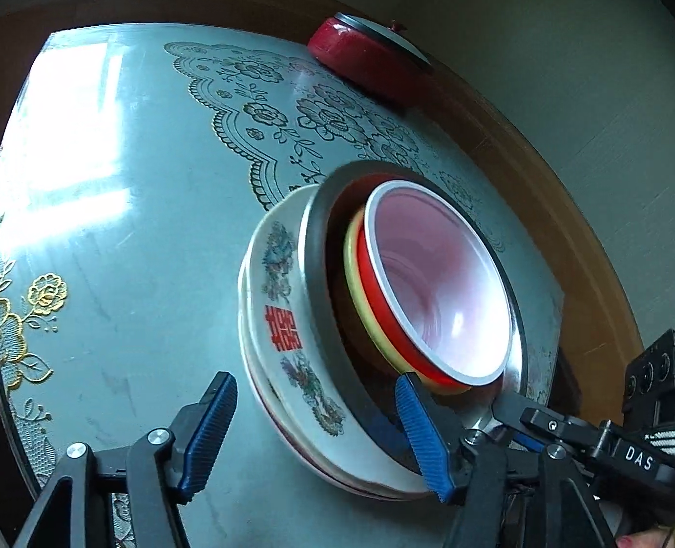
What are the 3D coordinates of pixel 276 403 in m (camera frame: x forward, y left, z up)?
(0.102, 0.022, -0.048)

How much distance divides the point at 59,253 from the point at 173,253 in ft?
0.27

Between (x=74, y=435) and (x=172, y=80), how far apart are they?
39.3 centimetres

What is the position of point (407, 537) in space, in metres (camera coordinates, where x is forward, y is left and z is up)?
(0.147, -0.054, -0.182)

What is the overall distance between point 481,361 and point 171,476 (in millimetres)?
167

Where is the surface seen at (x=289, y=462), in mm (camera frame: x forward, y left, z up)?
(145, 26, -107)

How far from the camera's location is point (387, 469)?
104mm

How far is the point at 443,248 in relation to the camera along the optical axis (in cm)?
20.0

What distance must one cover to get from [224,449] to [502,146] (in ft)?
5.25

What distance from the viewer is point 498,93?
116.8cm

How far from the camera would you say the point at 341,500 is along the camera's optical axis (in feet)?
0.47

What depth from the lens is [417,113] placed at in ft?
2.47

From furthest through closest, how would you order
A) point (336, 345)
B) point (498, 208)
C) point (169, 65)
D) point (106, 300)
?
point (498, 208) > point (169, 65) > point (106, 300) > point (336, 345)

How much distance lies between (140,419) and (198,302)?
0.08 m

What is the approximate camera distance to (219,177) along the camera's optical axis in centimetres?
23.5

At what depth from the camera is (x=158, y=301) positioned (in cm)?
15.6

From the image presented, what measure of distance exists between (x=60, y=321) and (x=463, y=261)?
26.0 centimetres

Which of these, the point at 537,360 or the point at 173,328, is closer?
the point at 173,328

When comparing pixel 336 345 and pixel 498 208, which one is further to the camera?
pixel 498 208

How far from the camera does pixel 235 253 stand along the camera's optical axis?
204 millimetres

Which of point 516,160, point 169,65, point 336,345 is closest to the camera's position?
point 336,345

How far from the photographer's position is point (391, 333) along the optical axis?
0.13m

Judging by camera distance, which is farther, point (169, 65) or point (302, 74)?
point (302, 74)
